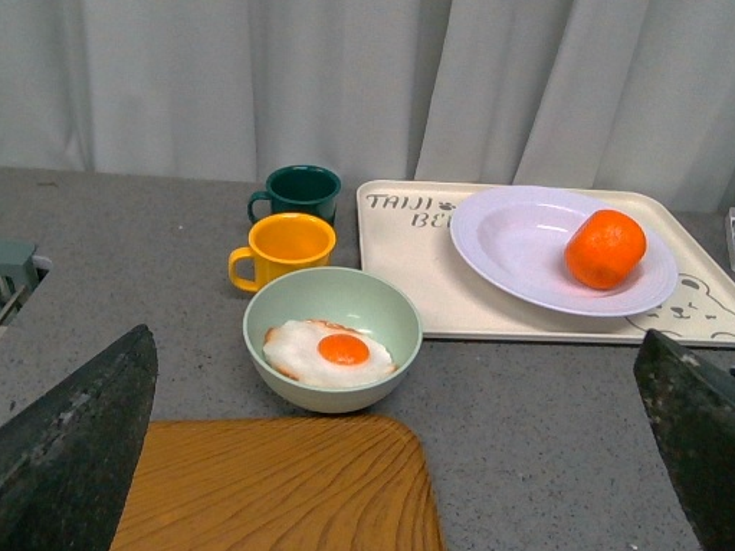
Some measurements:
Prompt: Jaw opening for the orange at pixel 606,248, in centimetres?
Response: 6.2

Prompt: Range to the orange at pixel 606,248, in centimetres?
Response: 53.6

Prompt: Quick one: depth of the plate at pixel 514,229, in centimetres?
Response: 66.4

